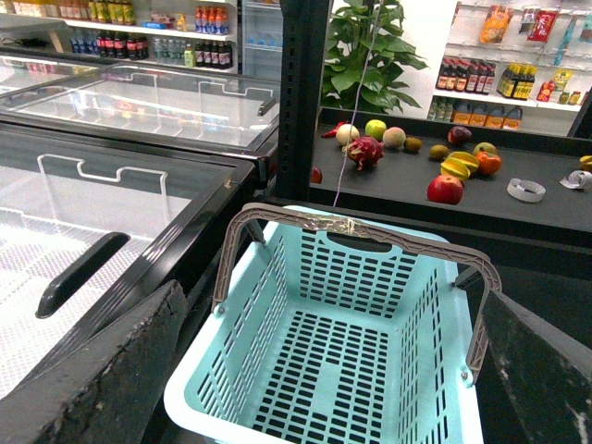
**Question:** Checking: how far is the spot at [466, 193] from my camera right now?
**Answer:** about 1.180 m

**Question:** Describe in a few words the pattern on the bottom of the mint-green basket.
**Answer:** Rows of narrow slots

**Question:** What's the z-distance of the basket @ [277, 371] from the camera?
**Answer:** about 0.587 m

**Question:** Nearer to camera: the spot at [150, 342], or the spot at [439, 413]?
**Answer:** the spot at [150, 342]

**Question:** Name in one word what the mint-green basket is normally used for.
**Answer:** Carrying

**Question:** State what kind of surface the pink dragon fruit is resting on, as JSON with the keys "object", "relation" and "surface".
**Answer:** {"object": "dragon fruit", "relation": "on", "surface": "black counter"}

